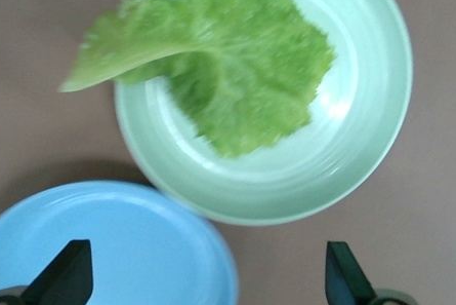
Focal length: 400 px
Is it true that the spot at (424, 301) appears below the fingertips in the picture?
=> yes
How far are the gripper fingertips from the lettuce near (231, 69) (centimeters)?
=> 13 cm
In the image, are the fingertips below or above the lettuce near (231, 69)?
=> below
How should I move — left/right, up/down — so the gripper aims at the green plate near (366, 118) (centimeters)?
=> 11 cm right; 5 cm up
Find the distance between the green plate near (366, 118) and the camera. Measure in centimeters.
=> 29 cm
